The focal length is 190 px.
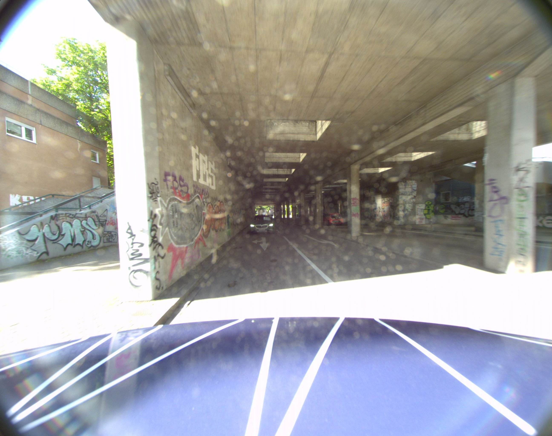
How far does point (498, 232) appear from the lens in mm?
4155

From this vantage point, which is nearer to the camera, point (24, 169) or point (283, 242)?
point (283, 242)

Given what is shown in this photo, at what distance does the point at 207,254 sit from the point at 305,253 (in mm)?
3907

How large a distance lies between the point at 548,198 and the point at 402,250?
38.8ft

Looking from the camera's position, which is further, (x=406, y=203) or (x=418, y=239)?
(x=406, y=203)

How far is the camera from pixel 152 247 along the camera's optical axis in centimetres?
360

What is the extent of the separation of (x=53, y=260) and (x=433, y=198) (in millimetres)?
26311

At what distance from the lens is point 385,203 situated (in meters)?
21.1

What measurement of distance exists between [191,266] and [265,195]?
31189mm

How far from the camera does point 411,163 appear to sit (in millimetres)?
13206

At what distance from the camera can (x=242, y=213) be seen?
20.3 meters

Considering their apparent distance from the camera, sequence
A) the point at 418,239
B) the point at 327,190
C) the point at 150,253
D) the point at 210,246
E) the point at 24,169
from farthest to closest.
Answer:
1. the point at 327,190
2. the point at 24,169
3. the point at 418,239
4. the point at 210,246
5. the point at 150,253

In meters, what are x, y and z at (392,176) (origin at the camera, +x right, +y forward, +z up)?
(11.07, 18.59, 4.18)

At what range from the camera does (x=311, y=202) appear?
174 feet

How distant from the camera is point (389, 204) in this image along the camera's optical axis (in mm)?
20510

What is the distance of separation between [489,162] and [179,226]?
288 inches

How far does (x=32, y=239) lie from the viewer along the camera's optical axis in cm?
626

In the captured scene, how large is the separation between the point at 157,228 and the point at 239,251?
5.67 m

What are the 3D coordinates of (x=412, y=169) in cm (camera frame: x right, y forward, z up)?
(1087, 1561, 404)

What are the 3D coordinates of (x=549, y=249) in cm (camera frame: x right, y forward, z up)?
(1099, 782, -118)

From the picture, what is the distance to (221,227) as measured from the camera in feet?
32.2

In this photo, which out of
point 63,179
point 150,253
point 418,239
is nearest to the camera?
point 150,253

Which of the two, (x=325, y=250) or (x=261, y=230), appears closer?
(x=325, y=250)
